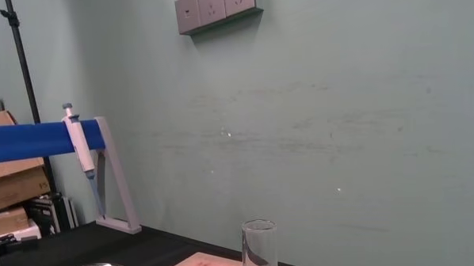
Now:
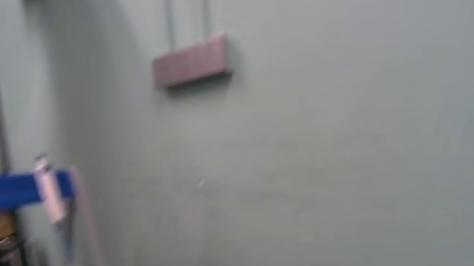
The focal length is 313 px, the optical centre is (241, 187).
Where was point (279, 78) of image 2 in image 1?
[314, 15]
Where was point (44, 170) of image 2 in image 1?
[73, 118]
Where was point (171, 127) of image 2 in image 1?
[197, 77]
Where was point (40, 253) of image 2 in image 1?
[74, 207]
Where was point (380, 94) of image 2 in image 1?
[431, 26]
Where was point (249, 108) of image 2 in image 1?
[280, 51]
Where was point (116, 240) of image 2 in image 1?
[145, 194]
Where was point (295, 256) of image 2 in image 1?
[326, 208]
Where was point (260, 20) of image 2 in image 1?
out of view
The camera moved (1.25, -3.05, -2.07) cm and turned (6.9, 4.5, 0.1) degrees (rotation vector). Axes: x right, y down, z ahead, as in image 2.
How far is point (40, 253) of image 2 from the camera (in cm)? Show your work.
Match in image 1: (74, 207)
Lens distortion: small
With the camera's turn undone = (74, 207) rotated by (-6.9, -4.5, -0.1) degrees = (38, 248)
Shift in y = 248 − 253 = -5 px, too small to triangulate
Estimated depth ≈ 163.7 cm
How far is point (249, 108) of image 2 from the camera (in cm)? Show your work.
Match in image 1: (280, 51)
Lens distortion: small
With the camera's turn undone = (280, 51) rotated by (-6.9, -4.5, -0.1) degrees = (254, 94)
Shift in y = 94 − 108 = -14 px
Pixels from centre = 94 − 187 = -93 px
Depth = (focal length × move down − pixels from centre × move ahead) / shift = (313 × (-3.05) − (-93) × (-2.07)) / (-14) = (-954.65 − 192.51) / (-14) = -1147.16 / (-14) = 81.9 cm
